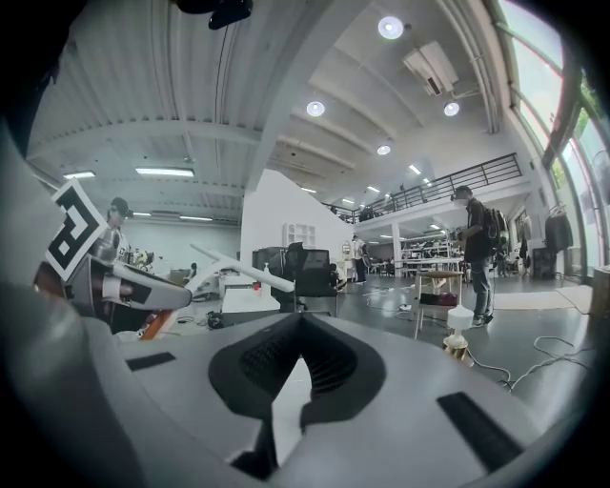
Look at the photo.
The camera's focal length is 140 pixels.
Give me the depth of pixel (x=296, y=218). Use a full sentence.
The range from the camera to pixel (x=296, y=218) is 426.2 cm.
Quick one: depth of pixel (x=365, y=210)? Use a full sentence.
The camera sees pixel (x=365, y=210) at a depth of 664.3 cm.
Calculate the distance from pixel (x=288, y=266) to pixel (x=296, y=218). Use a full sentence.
The Euclidean distance from pixel (x=288, y=266) to pixel (x=296, y=218) measures 200.5 cm.
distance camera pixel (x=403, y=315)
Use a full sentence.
From where the picture was taken, pixel (x=403, y=315) is about 164.3 cm away.
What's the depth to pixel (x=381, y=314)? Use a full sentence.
Seen from the camera, pixel (x=381, y=314) lies at a depth of 180.5 cm.
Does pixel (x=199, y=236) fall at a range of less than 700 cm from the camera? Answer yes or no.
yes
